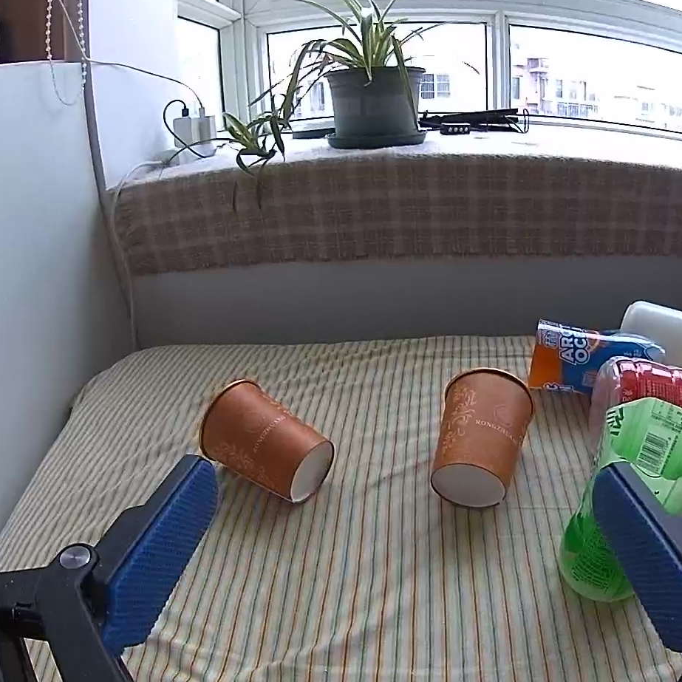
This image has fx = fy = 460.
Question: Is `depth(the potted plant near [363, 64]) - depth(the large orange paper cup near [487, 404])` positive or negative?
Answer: Positive

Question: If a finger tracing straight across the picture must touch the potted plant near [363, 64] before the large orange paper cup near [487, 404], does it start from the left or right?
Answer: Left

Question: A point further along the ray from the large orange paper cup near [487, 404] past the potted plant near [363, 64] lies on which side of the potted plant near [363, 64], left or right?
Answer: Left

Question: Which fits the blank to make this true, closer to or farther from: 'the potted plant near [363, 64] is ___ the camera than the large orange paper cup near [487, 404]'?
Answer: Farther from

